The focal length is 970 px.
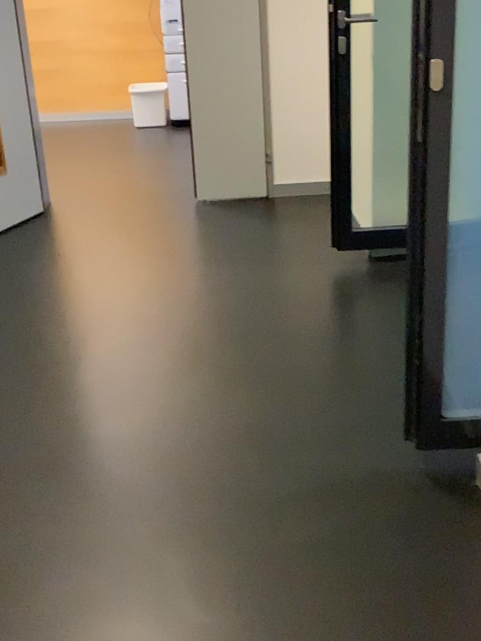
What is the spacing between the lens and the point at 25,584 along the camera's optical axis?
90.7 inches

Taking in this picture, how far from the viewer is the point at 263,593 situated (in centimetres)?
221

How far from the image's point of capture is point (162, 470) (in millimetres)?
2785

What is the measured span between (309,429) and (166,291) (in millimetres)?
1474

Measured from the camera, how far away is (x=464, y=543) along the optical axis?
2331 mm

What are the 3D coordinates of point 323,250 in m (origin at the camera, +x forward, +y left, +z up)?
(4.70, -0.40, 0.34)

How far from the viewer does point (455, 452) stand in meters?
2.60

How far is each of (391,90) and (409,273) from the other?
179cm

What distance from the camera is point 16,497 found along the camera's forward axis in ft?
8.83

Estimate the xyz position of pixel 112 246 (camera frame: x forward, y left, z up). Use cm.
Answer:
(501, 66, 38)

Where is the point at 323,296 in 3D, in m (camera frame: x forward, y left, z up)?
(4.05, -0.34, 0.10)

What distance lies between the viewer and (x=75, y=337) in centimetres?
382

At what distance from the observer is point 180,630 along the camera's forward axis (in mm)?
2109

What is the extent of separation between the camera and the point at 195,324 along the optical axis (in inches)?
152
